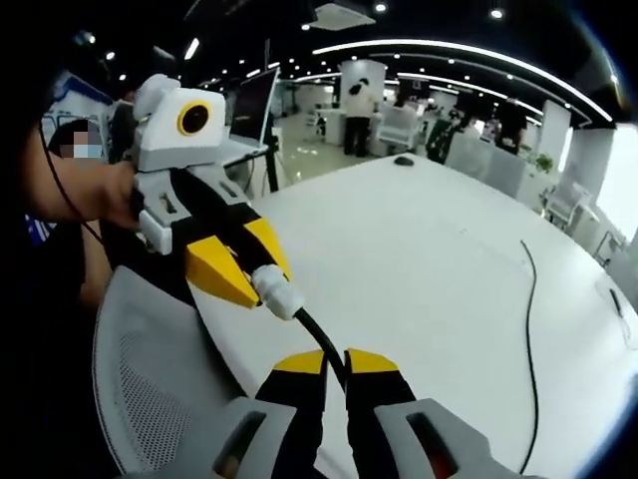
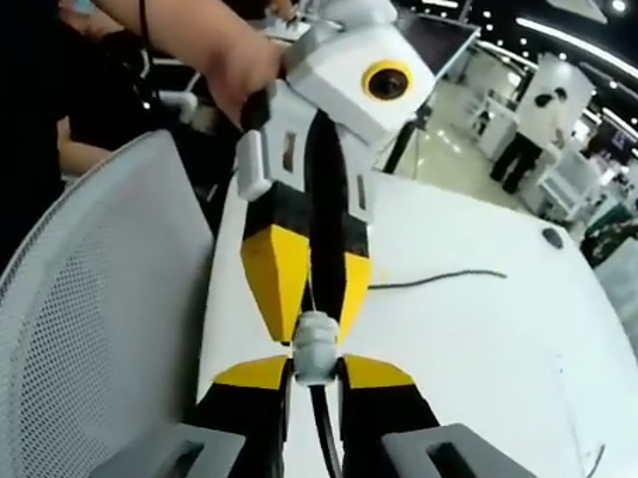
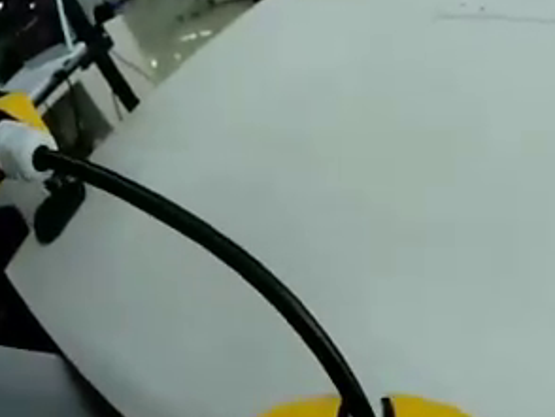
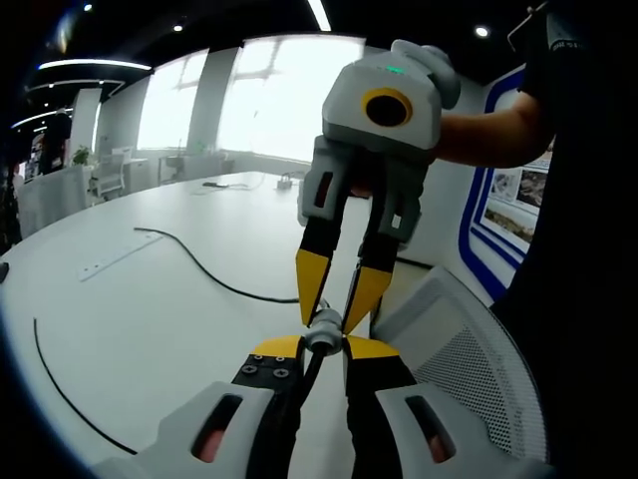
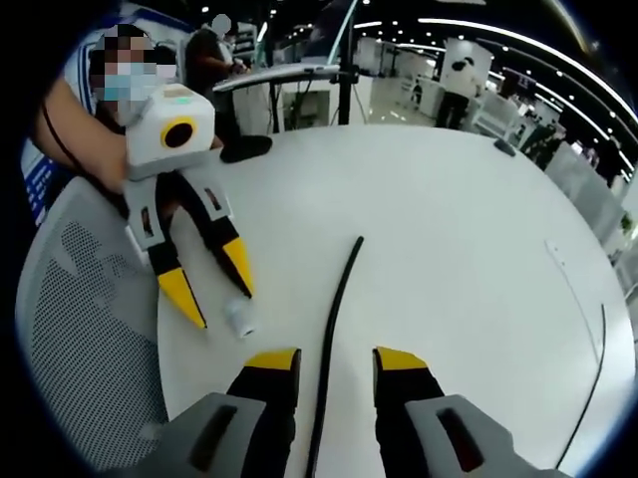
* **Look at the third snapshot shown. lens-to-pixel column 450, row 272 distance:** 23.2 centimetres
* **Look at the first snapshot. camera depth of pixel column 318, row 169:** 291.7 centimetres
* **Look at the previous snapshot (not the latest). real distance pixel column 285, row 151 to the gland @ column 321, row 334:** 267.8 centimetres
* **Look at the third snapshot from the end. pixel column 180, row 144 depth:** 48.6 centimetres
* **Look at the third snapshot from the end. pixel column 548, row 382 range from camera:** 16.0 centimetres
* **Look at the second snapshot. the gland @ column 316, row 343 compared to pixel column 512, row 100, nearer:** The gland @ column 316, row 343
